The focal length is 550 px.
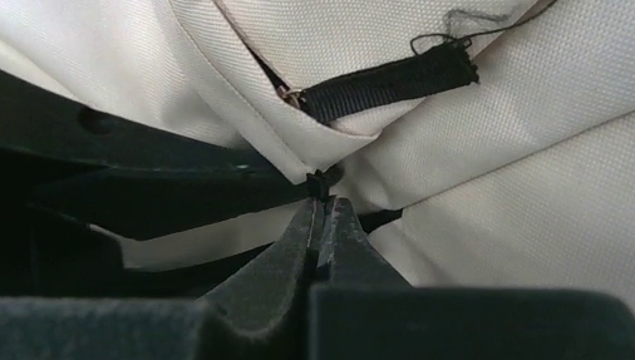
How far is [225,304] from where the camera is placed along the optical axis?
0.257 feet

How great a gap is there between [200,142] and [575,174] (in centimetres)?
10.0

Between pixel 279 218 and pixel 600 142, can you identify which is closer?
pixel 600 142

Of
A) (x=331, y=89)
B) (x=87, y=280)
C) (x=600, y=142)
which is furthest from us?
(x=87, y=280)

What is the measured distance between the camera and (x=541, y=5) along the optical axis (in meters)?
0.100

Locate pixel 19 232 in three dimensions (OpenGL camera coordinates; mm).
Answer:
(-73, -13, -140)

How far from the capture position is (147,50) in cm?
18.5

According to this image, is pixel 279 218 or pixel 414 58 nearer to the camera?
pixel 414 58

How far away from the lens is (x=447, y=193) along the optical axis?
144 mm

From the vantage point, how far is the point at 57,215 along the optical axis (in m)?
0.153

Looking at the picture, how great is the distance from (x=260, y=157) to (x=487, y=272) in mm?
73

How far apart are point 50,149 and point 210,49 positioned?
47mm

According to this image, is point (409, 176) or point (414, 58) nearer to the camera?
point (414, 58)

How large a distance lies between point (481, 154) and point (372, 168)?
3.5 centimetres

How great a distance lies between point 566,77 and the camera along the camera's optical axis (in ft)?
0.336

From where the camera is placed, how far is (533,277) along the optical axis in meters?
0.128

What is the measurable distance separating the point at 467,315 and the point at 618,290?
9.6 cm

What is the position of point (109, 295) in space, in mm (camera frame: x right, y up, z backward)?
(-63, -35, -173)

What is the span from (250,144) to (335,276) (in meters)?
0.092

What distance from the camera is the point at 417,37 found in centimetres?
11.2

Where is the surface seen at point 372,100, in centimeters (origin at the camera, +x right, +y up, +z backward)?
(1.3, 1.9, -12.7)

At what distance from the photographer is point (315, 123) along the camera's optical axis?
0.448 feet

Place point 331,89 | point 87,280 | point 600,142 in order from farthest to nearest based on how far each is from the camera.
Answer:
point 87,280 > point 331,89 > point 600,142
